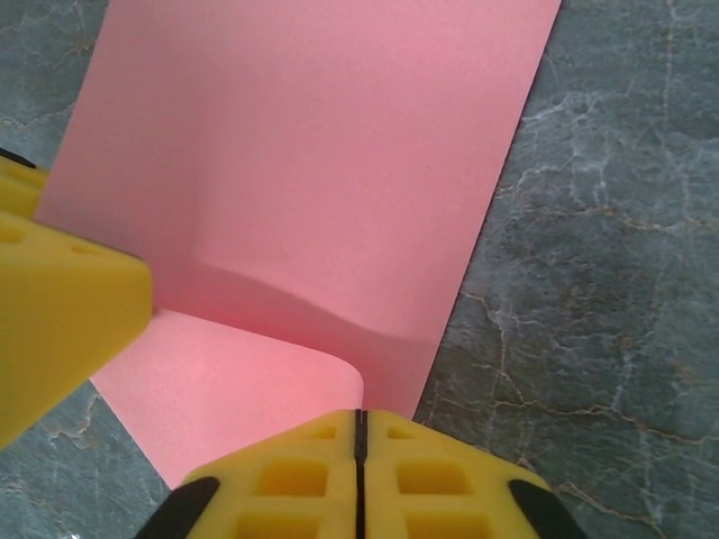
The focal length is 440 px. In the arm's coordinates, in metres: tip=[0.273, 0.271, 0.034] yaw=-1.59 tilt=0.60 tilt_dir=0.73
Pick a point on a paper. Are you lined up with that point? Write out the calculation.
Paper: pixel (296, 157)
Where the gripper would land if it went straight down: (392, 408)
Offset right in the image ≈ -0.023 m
Offset up in the image ≈ 0.063 m
Image right, in the arm's axes = (cos(yaw), sin(yaw)) = (cos(-1.59), sin(-1.59)) = (-0.019, -1.000)
Image up, in the arm's axes = (-sin(yaw), cos(yaw)) = (1.000, -0.019)
Move = offset right × image right + offset up × image up = -0.023 × (-0.019, -1.000) + 0.063 × (1.000, -0.019) = (0.063, 0.022) m
Goal = tip + move = (0.273, 0.271) + (0.063, 0.022) = (0.336, 0.293) m
Distance to move = √(0.063² + 0.022²) = 0.067 m
Lined up (within 0.02 m)? 0.067 ≥ 0.02, so no
